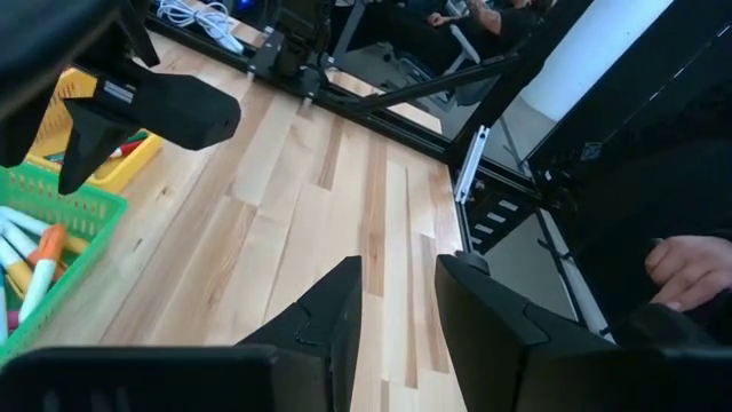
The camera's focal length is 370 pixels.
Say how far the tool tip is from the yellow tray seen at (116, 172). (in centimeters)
33.5 centimeters

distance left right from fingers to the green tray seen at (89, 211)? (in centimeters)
25.8 centimeters to the left

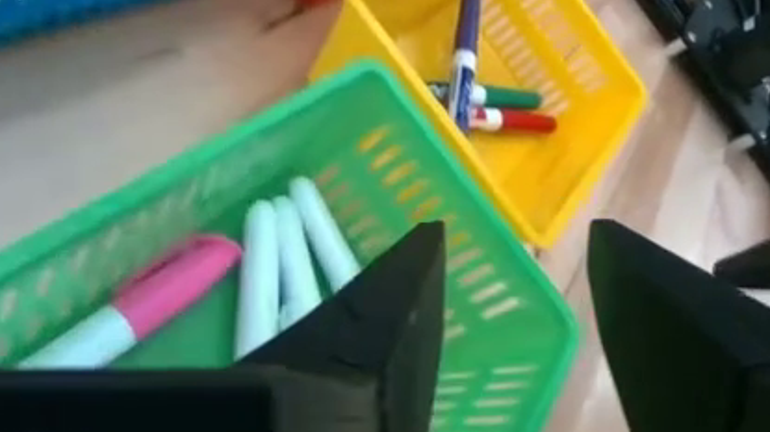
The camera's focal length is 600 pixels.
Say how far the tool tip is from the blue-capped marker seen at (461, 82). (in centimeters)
16.9 centimeters

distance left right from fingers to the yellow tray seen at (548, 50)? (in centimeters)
3.2 centimeters to the right

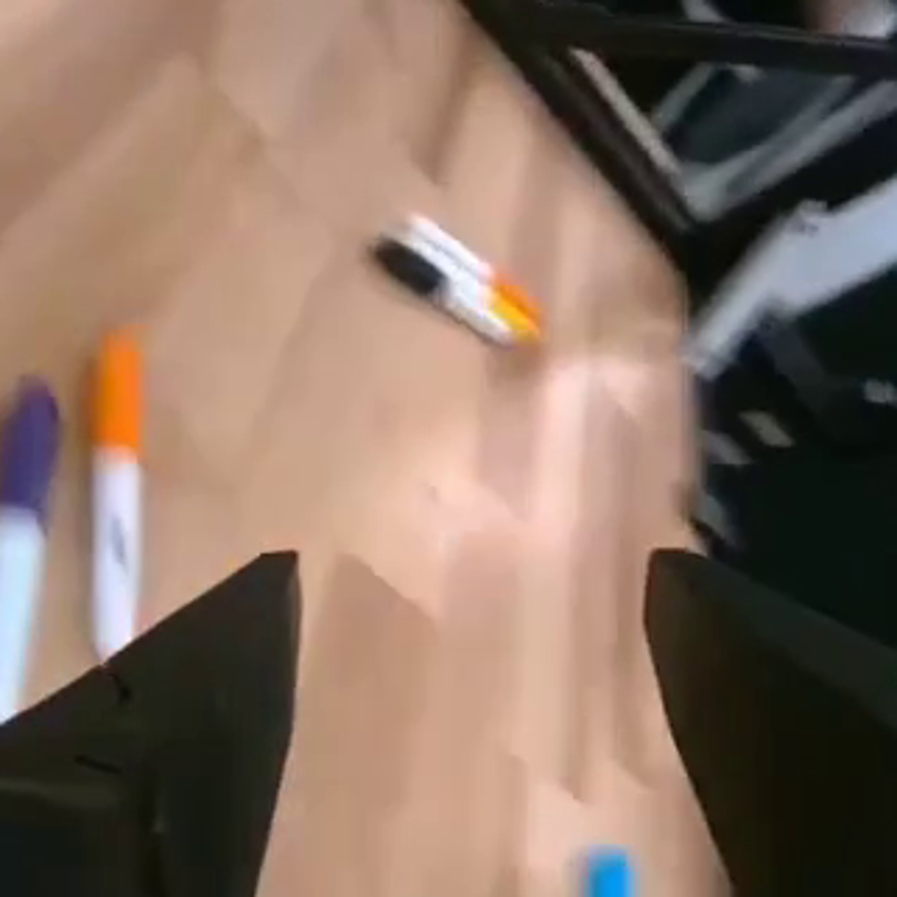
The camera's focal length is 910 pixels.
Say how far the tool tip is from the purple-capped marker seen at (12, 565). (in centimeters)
12.9 centimeters

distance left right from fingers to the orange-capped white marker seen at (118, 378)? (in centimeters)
8.5 centimeters to the left

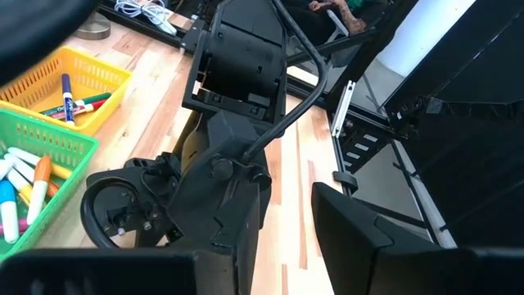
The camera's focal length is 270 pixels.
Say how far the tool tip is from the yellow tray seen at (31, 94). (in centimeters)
44.1 centimeters

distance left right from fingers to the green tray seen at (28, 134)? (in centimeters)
29.8 centimeters to the left

